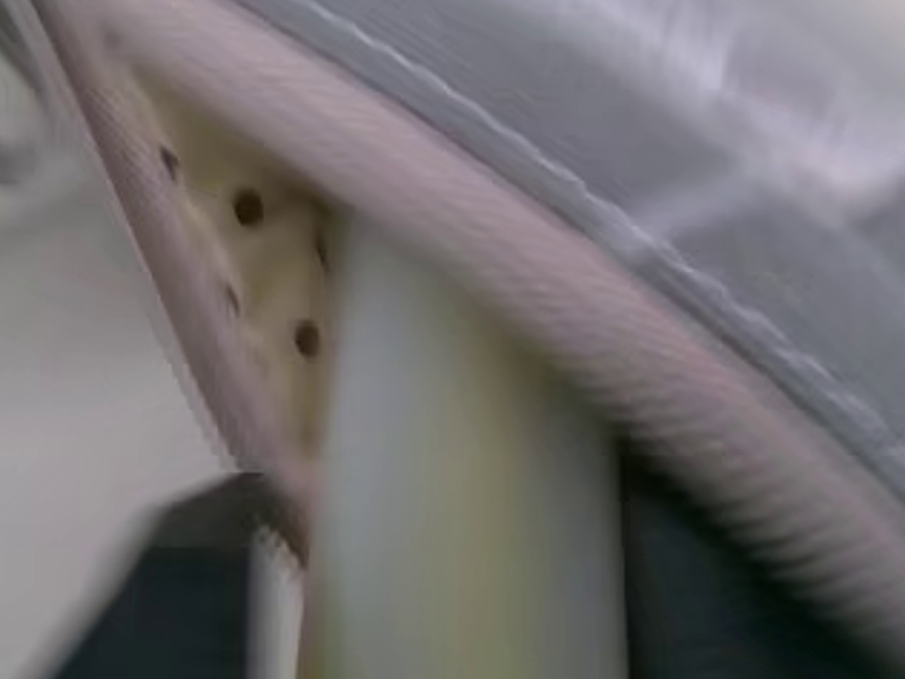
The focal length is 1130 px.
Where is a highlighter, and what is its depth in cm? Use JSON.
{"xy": [456, 643], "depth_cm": 7.5}
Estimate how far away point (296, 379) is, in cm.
8.7
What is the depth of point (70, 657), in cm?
6.9
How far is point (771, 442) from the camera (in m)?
0.069
